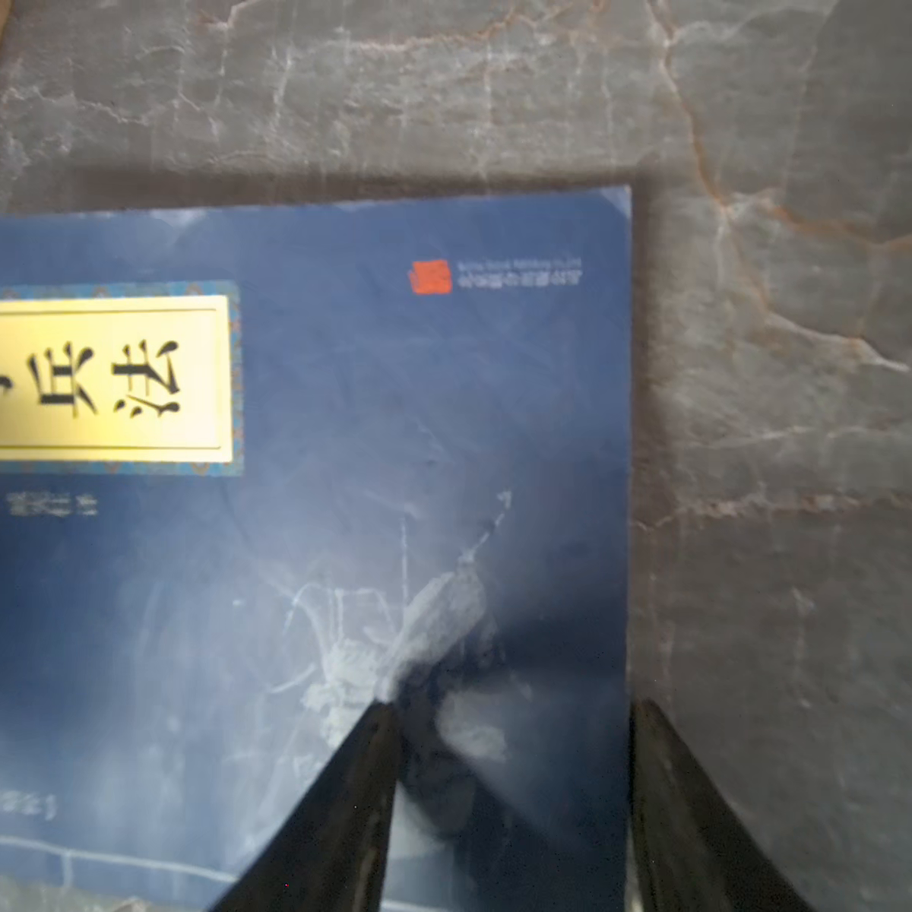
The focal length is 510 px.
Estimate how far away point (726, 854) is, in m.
0.061
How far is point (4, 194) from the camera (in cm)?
16.0
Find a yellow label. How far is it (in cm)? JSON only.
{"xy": [83, 378], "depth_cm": 10.2}
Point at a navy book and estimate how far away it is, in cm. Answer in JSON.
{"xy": [194, 470], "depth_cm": 10.0}
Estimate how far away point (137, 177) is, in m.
0.144
